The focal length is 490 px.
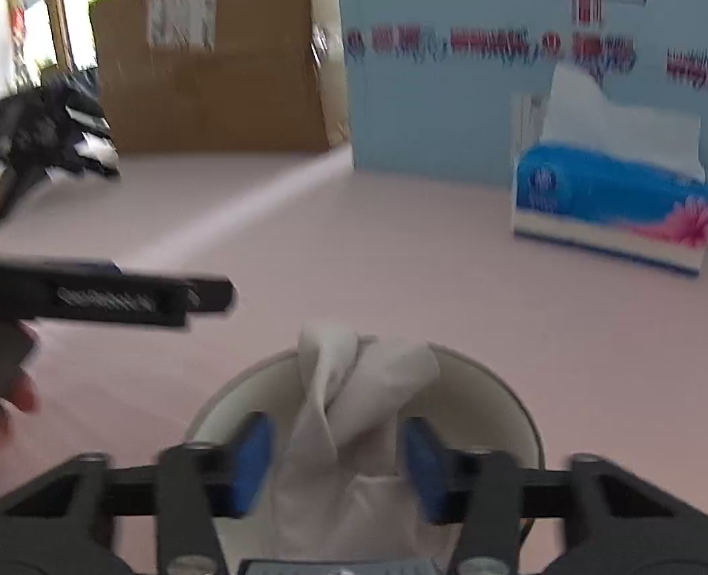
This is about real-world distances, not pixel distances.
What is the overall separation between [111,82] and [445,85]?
55.4 cm

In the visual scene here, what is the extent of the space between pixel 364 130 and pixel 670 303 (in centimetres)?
36.1

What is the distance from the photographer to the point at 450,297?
1.032 feet

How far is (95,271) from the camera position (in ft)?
0.551

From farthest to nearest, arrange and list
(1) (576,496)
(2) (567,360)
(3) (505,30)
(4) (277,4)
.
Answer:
(4) (277,4) > (3) (505,30) > (2) (567,360) > (1) (576,496)

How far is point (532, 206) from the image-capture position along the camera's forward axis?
1.181 ft

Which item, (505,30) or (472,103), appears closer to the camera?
(505,30)

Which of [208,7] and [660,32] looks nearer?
[660,32]

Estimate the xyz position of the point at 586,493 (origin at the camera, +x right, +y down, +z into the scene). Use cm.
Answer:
(3.9, 3.4, 7.1)

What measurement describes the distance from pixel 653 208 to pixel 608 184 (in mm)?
38

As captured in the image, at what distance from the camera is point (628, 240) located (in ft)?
1.072

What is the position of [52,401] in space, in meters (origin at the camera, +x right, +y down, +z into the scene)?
(-0.176, 0.066, 0.247)

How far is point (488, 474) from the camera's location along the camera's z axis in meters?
0.082

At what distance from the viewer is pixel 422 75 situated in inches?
18.16

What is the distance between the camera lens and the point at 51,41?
2898 mm

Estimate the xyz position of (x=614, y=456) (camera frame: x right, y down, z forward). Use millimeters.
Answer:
(117, 74, 191)

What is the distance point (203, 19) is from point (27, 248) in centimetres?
37.1

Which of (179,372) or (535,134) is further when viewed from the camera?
(535,134)

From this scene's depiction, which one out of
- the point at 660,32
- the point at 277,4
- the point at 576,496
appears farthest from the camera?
the point at 277,4

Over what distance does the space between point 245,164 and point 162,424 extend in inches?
17.90

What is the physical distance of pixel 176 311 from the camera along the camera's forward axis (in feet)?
0.610

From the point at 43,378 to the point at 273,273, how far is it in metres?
0.178

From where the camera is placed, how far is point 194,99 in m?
0.650
